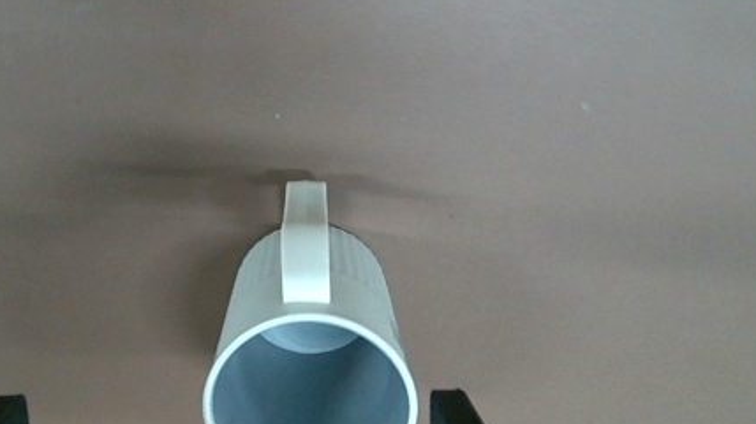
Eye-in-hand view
Input: If the end effector travels 10 centimetres straight along where it's pointed, does it stop short of the cup near (305, 384)? Reply YES or NO.
Output: YES
Input: The cup near (305, 384) is on the left or the right of the end effector?
Output: right
